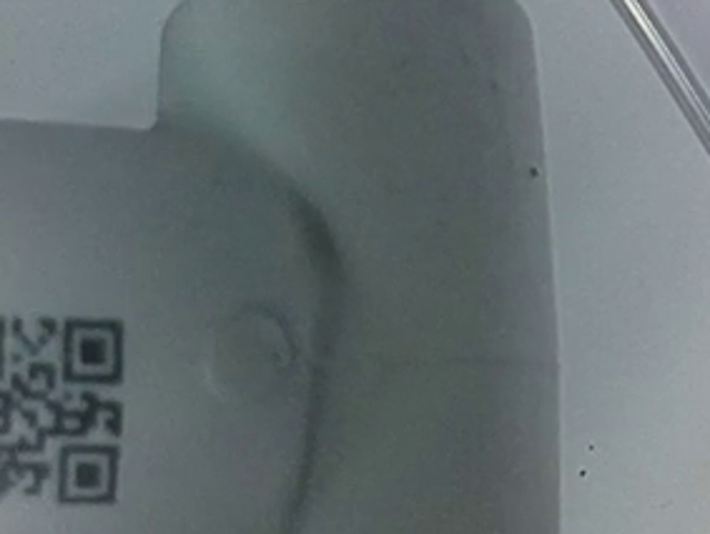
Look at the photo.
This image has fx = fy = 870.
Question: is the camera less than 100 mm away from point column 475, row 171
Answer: yes

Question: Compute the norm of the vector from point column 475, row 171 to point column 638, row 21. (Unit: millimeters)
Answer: 604 mm

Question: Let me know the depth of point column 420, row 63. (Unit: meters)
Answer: 0.061 m

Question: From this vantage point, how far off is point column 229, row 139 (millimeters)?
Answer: 60 mm

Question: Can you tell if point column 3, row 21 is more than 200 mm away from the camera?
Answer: yes

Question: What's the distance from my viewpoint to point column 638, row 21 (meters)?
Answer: 0.603 m

